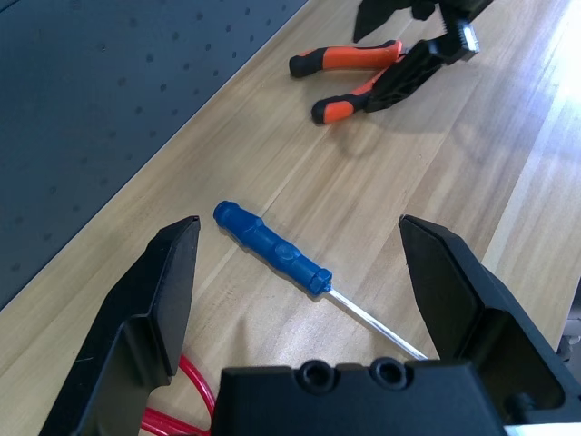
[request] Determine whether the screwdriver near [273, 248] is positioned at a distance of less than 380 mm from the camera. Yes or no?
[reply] yes
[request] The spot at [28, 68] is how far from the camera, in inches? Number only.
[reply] 6.0
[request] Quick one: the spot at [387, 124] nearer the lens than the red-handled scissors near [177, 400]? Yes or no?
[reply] no
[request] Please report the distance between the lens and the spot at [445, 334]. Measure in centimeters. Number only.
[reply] 9.6
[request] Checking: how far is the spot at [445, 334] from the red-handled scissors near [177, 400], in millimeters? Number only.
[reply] 167
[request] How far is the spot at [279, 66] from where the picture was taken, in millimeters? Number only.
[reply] 305
